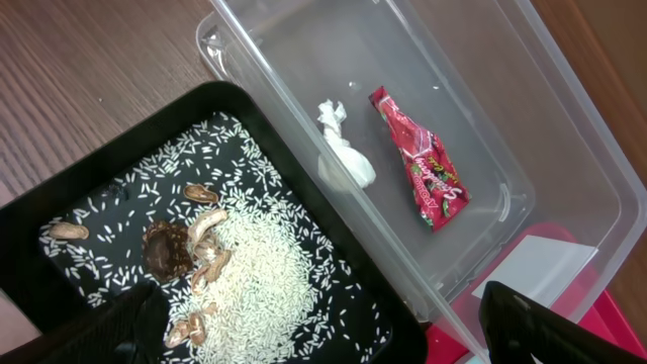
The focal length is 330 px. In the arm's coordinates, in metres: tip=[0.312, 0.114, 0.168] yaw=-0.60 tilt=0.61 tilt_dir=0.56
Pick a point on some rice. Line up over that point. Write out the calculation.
Rice: at (253, 273)
Going straight down, the gripper lands at: (263, 245)
Offset right in the image: about -0.007 m
Offset up in the image: about -0.022 m
Image right, in the arm's axes = (cos(yaw), sin(yaw)) = (cos(-0.60), sin(-0.60)) = (0.825, -0.565)
Image up, in the arm's axes = (-sin(yaw), cos(yaw)) = (0.565, 0.825)
Move = offset right * image right + offset up * image up = -0.007 * (0.825, -0.565) + (-0.022) * (0.565, 0.825) = (-0.018, -0.014) m
Goal = tip + move = (0.312, 0.114) + (-0.018, -0.014) = (0.294, 0.100) m
Distance to move = sqrt((-0.018)^2 + (-0.014)^2) = 0.023 m
Lined up already (within 0.02 m)? 0.023 >= 0.02, so no
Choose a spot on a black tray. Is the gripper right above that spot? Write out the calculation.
Black tray: at (121, 152)
Going straight down, the gripper lands at: (263, 245)
Offset right in the image: about -0.100 m
Offset up in the image: about 0.066 m
Image right, in the arm's axes = (cos(yaw), sin(yaw)) = (cos(-0.60), sin(-0.60)) = (0.825, -0.565)
Image up, in the arm's axes = (-sin(yaw), cos(yaw)) = (0.565, 0.825)
Move = offset right * image right + offset up * image up = -0.100 * (0.825, -0.565) + 0.066 * (0.565, 0.825) = (-0.045, 0.111) m
Goal = tip + move = (0.312, 0.114) + (-0.045, 0.111) = (0.267, 0.225) m
Distance to move = sqrt((-0.045)^2 + 0.111^2) = 0.120 m
Lined up (within 0.02 m)? 0.120 >= 0.02, so no
